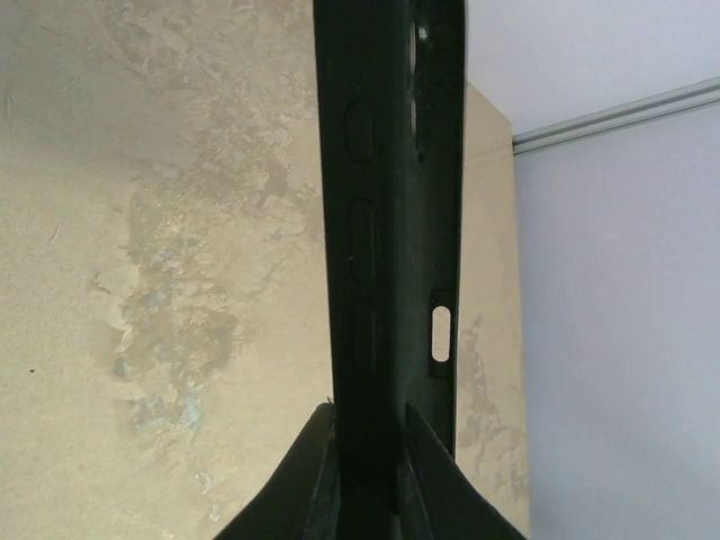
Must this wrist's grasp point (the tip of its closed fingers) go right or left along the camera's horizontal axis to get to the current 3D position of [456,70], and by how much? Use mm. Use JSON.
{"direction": "right", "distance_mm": 22}

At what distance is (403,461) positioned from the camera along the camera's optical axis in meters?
0.073

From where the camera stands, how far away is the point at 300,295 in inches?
13.77

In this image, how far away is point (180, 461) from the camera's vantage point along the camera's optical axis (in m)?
0.262

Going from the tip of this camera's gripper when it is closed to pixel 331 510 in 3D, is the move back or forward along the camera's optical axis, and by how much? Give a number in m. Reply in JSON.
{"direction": "back", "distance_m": 0.022}

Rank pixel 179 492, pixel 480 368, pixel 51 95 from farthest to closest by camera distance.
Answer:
1. pixel 480 368
2. pixel 179 492
3. pixel 51 95

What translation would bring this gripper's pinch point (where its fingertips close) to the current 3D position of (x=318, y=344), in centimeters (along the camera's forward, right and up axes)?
(26.5, -3.6, -2.6)

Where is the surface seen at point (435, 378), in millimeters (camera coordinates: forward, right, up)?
(123, 21, -30)

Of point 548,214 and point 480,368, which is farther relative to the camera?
point 548,214

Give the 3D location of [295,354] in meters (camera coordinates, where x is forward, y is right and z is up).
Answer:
(0.340, -0.051, -0.064)

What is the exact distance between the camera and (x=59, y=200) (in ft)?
0.740

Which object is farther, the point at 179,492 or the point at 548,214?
the point at 548,214

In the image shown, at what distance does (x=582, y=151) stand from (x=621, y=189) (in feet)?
0.318

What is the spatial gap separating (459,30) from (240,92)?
0.256 metres

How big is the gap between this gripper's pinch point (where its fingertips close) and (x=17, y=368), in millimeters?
198

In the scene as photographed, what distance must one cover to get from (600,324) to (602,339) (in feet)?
0.077

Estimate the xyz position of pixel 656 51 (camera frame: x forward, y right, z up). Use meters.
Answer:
(0.576, 0.391, 0.292)

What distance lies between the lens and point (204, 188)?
0.292 m

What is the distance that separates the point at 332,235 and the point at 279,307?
27.9cm

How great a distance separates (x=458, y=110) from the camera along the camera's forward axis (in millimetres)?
109

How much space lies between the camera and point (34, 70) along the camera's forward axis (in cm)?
22.3

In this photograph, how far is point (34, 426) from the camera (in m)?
0.209

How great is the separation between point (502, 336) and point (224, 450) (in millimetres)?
474

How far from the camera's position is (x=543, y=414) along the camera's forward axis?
0.742 metres

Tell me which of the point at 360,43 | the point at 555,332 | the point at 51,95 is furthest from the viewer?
the point at 555,332

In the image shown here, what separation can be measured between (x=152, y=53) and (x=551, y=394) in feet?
2.409

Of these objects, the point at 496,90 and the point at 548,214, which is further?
the point at 548,214
